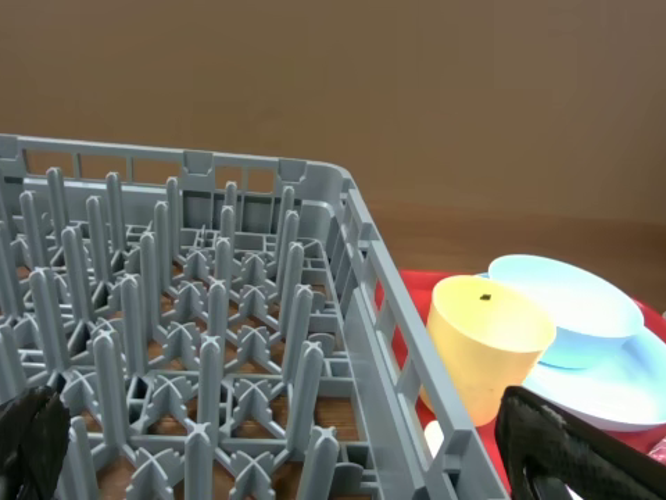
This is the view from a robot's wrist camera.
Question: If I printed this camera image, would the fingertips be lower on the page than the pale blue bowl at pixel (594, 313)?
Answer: yes

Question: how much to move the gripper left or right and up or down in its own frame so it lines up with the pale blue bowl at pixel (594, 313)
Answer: right 273 mm, down 148 mm

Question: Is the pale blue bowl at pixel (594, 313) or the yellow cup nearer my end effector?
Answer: yellow cup

